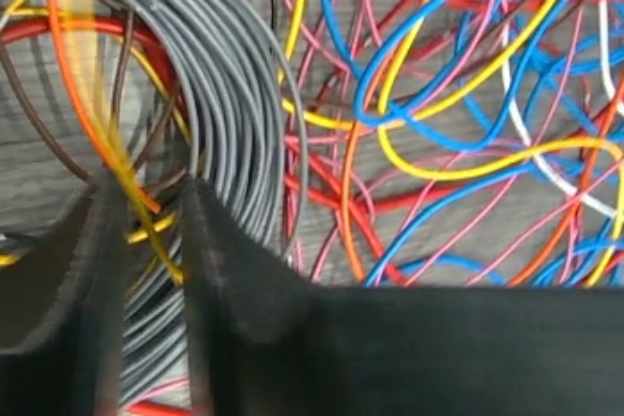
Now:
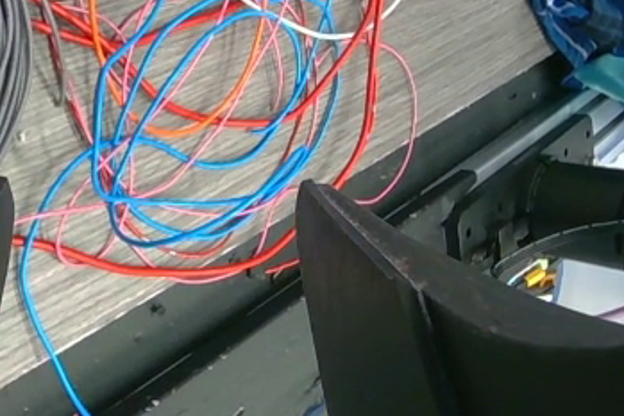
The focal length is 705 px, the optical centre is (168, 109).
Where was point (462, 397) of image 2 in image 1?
on the gripper
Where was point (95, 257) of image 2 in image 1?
out of view
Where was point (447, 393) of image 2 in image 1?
on the gripper
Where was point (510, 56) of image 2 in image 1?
out of view
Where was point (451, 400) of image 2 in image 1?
on the gripper
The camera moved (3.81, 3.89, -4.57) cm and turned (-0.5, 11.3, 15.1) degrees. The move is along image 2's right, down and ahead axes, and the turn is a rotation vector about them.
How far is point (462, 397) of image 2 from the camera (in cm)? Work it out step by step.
Same point in image 1: it moves with the camera, so can't triangulate
Depth by eye ~ 6.8 cm
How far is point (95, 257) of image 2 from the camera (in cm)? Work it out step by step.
Same point in image 1: out of view, so can't triangulate
Depth by eye ~ 25.0 cm
